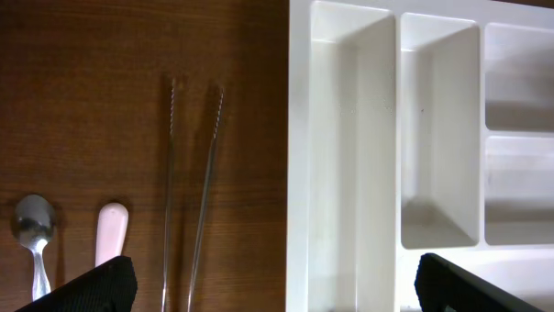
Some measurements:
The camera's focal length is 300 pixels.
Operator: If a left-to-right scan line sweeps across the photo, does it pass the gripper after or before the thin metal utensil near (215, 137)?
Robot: after
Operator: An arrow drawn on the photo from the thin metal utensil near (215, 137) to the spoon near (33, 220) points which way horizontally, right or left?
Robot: left
